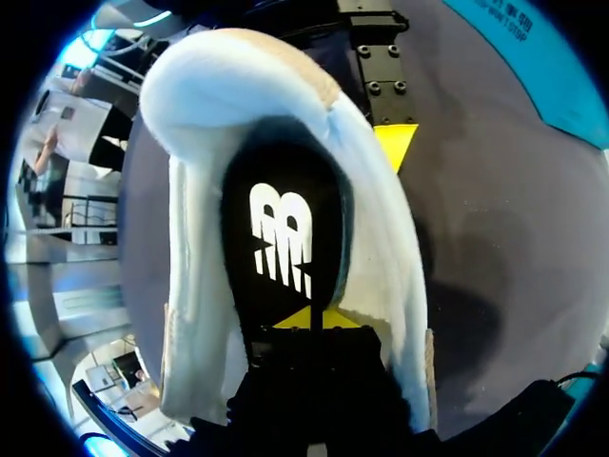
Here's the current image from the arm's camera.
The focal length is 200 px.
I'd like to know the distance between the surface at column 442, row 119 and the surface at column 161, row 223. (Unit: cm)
29.3 cm

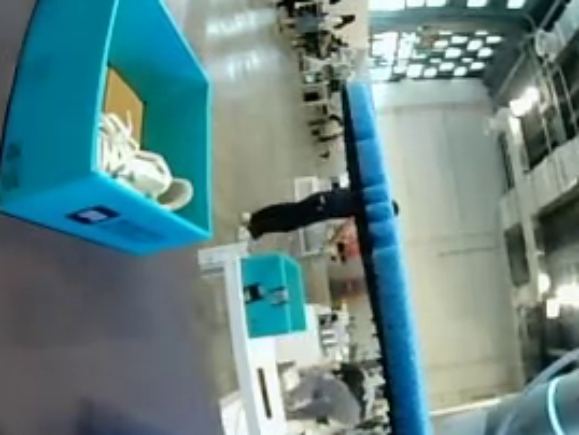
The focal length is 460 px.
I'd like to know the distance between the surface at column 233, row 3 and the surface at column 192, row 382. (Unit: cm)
491.7 cm

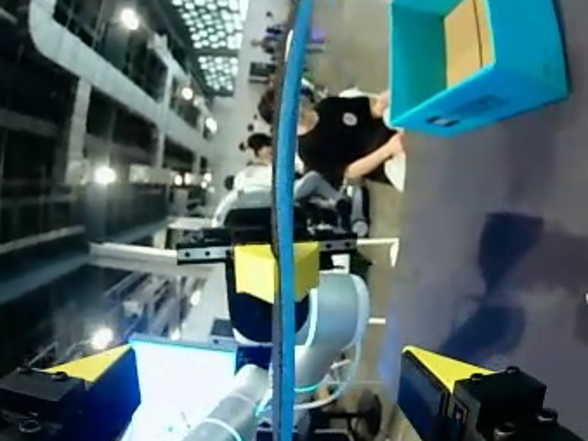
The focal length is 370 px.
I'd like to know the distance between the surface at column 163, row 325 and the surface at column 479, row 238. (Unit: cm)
693.0 cm

